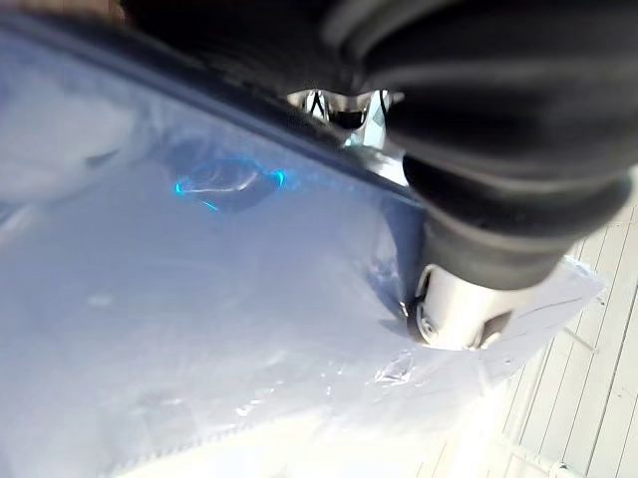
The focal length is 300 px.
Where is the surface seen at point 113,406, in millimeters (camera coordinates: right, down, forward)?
(-80, 59, 112)

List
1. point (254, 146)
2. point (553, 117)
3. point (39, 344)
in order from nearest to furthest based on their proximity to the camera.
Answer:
point (553, 117) → point (254, 146) → point (39, 344)

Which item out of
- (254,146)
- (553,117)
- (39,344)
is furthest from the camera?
(39,344)

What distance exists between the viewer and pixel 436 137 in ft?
0.20

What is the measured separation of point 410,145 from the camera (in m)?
0.06

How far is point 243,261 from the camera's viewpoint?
87 mm

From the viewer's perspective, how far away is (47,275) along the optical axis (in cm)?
8.6

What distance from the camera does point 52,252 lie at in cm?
8.4

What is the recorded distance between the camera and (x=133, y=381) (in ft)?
0.37

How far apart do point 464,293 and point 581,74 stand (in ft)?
0.21

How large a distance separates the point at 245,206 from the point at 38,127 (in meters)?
0.05

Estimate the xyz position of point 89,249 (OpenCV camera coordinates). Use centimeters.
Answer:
(-6.6, 0.1, 8.4)

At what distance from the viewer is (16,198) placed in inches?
3.09

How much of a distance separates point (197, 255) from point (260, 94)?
47 mm

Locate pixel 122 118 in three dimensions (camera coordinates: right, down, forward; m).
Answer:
(-0.047, -0.030, 0.070)

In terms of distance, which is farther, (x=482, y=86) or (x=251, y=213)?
(x=251, y=213)

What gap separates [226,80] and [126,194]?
4.0cm

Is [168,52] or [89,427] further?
[89,427]

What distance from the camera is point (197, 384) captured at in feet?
0.37

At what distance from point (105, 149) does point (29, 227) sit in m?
0.03

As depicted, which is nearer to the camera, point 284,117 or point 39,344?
point 284,117

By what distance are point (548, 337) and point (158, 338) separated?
193mm

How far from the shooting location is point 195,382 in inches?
4.47
